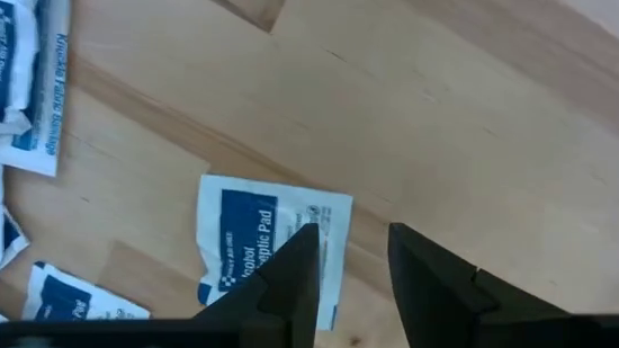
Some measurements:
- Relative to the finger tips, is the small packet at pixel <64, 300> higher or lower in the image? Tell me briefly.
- The small packet at pixel <64, 300> is lower in the image.
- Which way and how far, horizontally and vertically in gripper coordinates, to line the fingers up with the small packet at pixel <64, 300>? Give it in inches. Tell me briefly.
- The gripper should go 4.3 in left and 1.4 in down.
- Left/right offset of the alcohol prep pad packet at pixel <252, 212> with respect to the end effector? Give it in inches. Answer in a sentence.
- Relative to the jaws, the side-to-side position of the alcohol prep pad packet at pixel <252, 212> is 1.4 in left.
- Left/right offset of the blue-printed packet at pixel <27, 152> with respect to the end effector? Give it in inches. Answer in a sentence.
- Relative to the jaws, the side-to-side position of the blue-printed packet at pixel <27, 152> is 4.2 in left.
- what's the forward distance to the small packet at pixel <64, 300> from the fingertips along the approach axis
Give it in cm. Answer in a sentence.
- Depth-wise, along the approach, the small packet at pixel <64, 300> lies in front of the fingers by 1.8 cm.
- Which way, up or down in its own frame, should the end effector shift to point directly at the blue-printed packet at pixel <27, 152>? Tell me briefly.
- It's up in the gripper's frame.
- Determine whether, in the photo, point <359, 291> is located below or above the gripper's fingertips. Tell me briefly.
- In the photo, point <359, 291> is below the gripper's fingertips.
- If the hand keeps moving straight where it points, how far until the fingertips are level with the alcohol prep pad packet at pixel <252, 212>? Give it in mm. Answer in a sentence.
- Ignoring sideways offset, the alcohol prep pad packet at pixel <252, 212> is ahead of the fingertips along the gripper's pointing direction by 14 mm.
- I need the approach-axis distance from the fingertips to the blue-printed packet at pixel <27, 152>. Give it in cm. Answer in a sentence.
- The axial distance from the jaws to the blue-printed packet at pixel <27, 152> is 1.8 cm.
